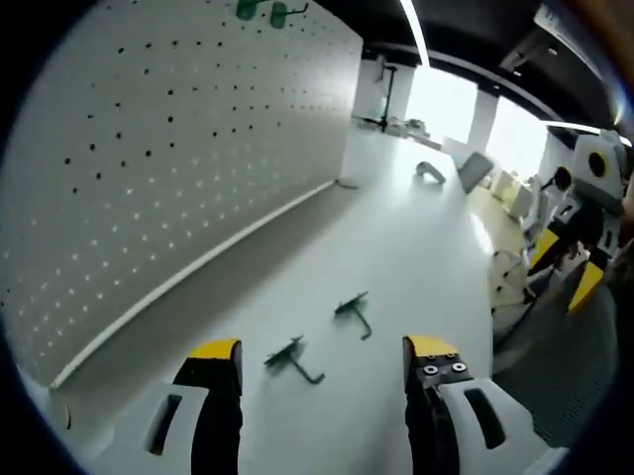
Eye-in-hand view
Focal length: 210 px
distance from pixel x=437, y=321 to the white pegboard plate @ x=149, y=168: 34.4 cm
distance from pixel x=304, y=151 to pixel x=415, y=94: 525.2 cm
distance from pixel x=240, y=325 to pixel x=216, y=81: 24.6 cm
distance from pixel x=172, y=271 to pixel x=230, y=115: 18.9 cm
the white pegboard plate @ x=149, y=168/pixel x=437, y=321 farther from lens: pixel x=437, y=321
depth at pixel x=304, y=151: 33.8 cm
